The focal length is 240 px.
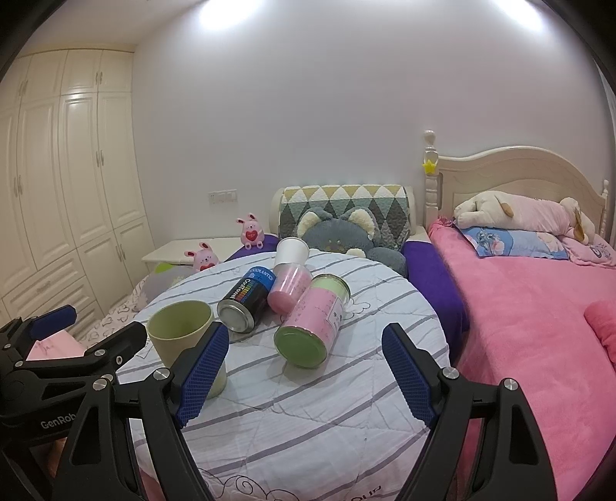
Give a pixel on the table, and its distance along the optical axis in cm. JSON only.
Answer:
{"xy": [308, 424], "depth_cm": 19.2}

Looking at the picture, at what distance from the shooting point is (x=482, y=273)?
650 millimetres

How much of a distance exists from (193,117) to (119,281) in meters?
1.394

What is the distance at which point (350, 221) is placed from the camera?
40.05 inches

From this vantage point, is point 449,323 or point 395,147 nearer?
point 449,323

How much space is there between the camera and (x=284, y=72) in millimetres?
994

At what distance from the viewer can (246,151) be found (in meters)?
1.279

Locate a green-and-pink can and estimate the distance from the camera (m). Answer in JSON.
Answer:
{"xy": [311, 323], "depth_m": 0.252}

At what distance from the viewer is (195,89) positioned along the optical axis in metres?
1.146

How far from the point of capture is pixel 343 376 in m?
0.244

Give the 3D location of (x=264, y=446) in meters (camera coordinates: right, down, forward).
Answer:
(-0.037, 0.170, 0.170)

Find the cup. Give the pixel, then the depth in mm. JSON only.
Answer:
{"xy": [179, 328], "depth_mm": 245}

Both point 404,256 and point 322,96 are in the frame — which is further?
point 322,96

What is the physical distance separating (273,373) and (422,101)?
51.14 inches

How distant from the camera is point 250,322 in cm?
32.5

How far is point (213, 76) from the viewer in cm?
108.4

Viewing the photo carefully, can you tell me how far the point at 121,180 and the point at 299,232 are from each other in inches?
64.01

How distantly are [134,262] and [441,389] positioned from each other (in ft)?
7.211

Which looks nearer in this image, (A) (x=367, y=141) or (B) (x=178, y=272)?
(A) (x=367, y=141)

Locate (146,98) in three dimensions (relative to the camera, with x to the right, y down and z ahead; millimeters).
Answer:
(-1281, -1341, 1245)
